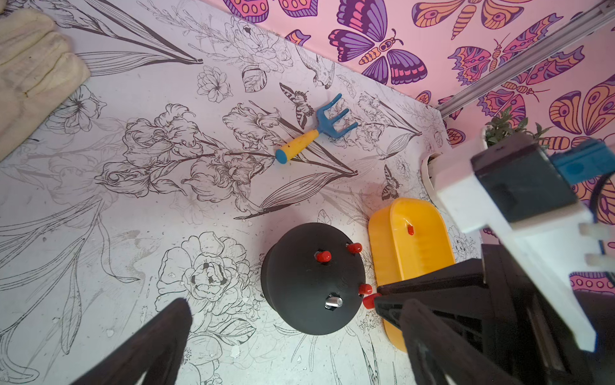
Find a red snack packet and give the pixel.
The camera can't see the red snack packet from here.

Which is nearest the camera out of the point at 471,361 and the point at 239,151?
the point at 471,361

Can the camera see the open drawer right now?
nope

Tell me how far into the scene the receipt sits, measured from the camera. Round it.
There isn't a receipt in this view.

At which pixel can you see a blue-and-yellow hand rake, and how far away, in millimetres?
316,133, 406 mm

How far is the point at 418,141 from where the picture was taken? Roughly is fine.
about 642 mm

